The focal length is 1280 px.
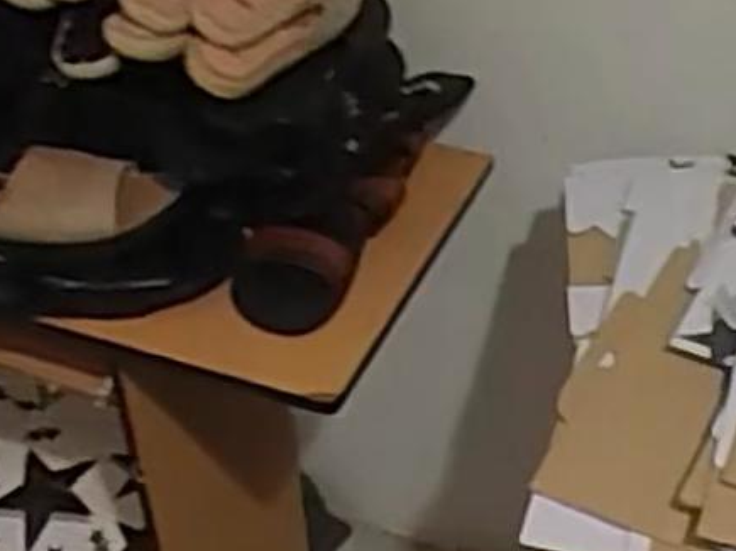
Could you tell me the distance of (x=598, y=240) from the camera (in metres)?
1.17

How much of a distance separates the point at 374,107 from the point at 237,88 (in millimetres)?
187

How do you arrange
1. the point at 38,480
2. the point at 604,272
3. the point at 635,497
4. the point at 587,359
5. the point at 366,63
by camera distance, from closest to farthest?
the point at 635,497 → the point at 587,359 → the point at 604,272 → the point at 366,63 → the point at 38,480

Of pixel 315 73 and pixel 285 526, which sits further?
pixel 285 526

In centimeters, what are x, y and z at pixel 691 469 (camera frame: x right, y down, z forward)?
(23.4, 14.0, 90.7)

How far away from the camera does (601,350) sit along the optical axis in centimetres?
103.0

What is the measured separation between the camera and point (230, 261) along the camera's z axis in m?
1.18

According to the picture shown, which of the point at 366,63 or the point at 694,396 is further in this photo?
the point at 366,63

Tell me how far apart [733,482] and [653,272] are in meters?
0.26

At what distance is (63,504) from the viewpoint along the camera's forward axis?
1648 mm

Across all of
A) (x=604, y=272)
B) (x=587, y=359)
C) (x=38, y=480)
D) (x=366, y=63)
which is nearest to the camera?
(x=587, y=359)

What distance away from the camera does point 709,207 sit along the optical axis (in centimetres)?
113.7

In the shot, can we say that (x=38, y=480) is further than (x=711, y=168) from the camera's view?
Yes

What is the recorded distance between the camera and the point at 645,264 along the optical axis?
1098 mm

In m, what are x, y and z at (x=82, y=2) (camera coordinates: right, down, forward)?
(-0.255, -0.244, 1.175)

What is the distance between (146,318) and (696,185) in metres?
0.52

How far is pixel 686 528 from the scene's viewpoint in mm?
890

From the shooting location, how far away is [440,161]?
131.0 cm

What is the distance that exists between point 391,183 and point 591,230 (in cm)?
21.7

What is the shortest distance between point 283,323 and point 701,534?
45.2 centimetres

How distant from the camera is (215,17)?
113.7 centimetres

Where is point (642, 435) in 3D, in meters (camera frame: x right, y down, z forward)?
(0.208, 0.121, 0.955)

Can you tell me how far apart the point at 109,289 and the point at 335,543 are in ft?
2.84
